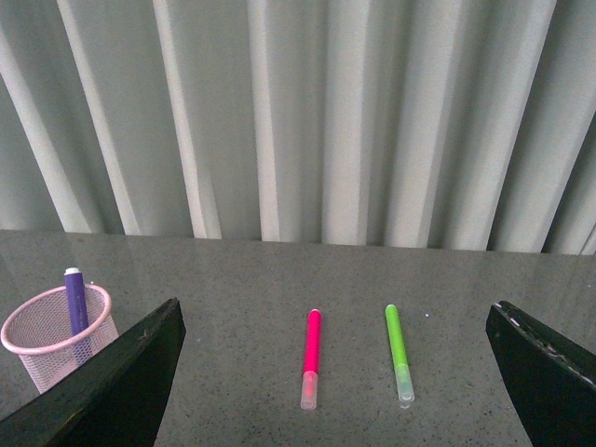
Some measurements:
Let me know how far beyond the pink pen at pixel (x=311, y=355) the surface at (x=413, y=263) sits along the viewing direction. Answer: 0.185 m
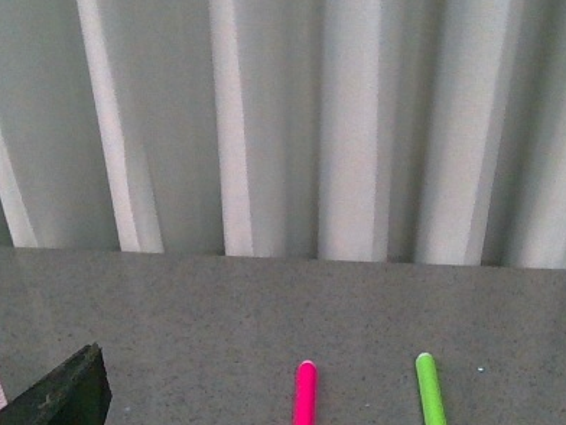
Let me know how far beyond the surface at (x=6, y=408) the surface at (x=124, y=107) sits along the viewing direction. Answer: 0.496 m
